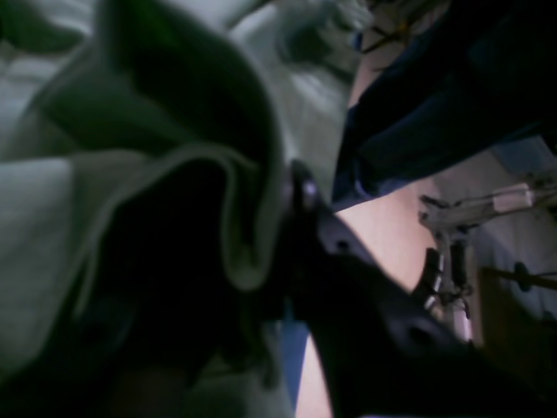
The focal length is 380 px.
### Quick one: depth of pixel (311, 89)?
Roughly 9.5 inches

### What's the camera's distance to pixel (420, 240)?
Roughly 72.0 inches

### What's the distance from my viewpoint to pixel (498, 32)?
Roughly 24.4 inches

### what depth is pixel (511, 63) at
Roughly 24.5 inches

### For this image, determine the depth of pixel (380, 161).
Roughly 34.4 inches

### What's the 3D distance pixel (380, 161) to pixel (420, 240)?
Roughly 42.7 inches

